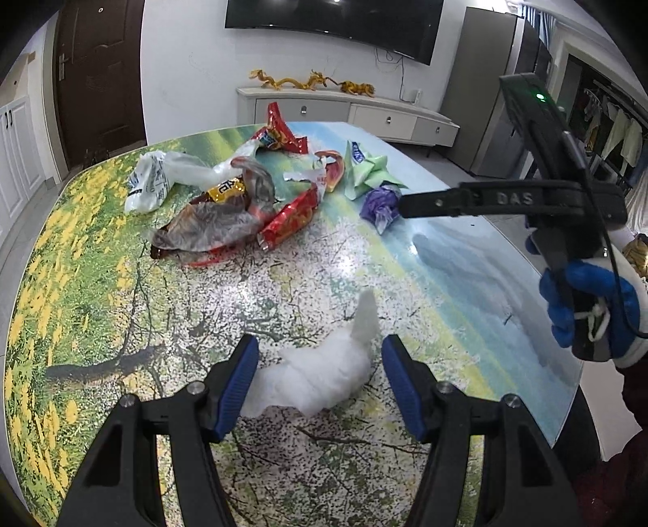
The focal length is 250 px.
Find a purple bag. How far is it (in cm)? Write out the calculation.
Pixel: (380, 204)
Edge pixels: (367, 192), (396, 217)
Size in the image = √((396 − 367)² + (217 − 192)²) = 38 px
Real size ≈ 3.5 cm
Depth = focal length × real size ÷ size in the image = 250 × 3.5 ÷ 38 = 23.0 cm
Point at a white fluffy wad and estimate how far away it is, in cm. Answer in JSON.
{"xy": [316, 377], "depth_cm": 10.8}
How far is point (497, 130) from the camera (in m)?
1.455
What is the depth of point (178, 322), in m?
0.134
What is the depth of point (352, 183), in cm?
25.1
